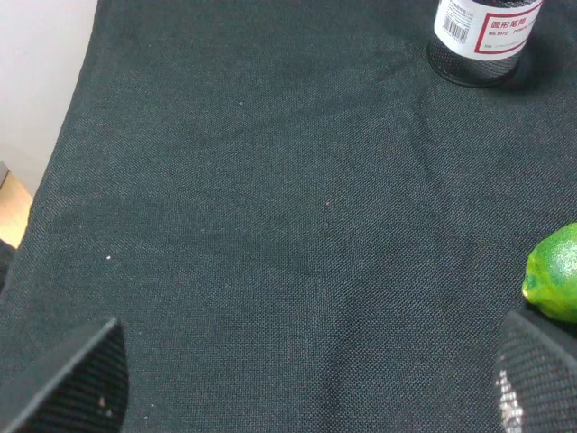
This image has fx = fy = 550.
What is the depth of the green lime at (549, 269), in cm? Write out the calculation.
Real span: about 5.1 cm
Endpoints: (549, 236), (549, 316)
Span in the image = 316 - 236 = 80 px
Depth = focal length * real span / span in the image = 550 * 5.1 / 80 = 35.1 cm
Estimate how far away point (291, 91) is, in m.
0.494
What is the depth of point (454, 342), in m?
0.365
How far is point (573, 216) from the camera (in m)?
0.413
